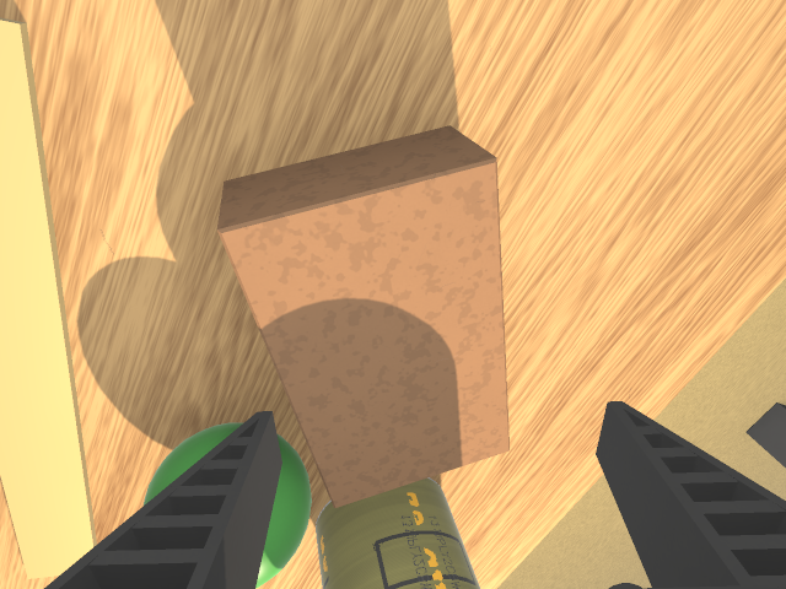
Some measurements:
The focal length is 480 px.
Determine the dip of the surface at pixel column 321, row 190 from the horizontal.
Roughly 90 degrees.
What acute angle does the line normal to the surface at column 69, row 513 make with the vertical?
Roughly 0 degrees.
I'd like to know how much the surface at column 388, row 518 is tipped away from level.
Roughly 90 degrees.
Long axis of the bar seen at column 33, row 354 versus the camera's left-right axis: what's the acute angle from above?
Roughly 77 degrees.
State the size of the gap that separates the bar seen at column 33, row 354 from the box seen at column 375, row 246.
Roughly 4 cm.
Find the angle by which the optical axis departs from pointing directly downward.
Roughly 35 degrees.
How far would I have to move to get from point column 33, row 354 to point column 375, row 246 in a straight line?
Roughly 11 cm.
